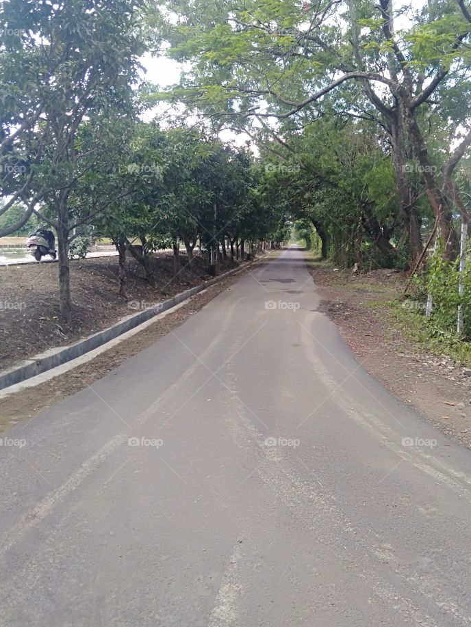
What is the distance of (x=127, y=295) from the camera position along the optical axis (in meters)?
15.0

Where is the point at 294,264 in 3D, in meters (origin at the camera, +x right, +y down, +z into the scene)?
(4.56, -3.80, 41.06)

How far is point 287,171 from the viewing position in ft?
89.4

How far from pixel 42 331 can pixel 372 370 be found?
544 centimetres

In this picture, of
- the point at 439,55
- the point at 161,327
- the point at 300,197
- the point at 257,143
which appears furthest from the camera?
the point at 300,197

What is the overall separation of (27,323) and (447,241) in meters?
8.24

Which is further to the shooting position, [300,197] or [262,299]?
[300,197]

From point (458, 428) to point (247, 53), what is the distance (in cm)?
1023

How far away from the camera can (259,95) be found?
14.0 m

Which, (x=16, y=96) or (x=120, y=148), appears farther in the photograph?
(x=120, y=148)

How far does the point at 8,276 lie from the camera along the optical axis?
13.1 meters

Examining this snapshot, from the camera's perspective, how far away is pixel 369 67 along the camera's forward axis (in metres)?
16.4

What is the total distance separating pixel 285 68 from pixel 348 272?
14205 millimetres

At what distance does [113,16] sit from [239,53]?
5.16 metres

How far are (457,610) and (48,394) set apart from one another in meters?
5.14

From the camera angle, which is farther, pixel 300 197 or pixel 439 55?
pixel 300 197

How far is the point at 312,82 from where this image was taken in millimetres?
16833

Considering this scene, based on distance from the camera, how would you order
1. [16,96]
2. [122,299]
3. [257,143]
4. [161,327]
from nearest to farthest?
[16,96] < [161,327] < [122,299] < [257,143]

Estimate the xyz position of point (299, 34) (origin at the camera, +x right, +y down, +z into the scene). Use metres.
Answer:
(1.43, -6.28, 11.61)

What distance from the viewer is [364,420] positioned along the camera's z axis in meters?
5.68

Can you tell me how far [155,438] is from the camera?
5.13m

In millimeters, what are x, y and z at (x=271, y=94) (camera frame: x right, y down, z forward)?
(925, -5671, 13490)

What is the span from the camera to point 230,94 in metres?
13.0
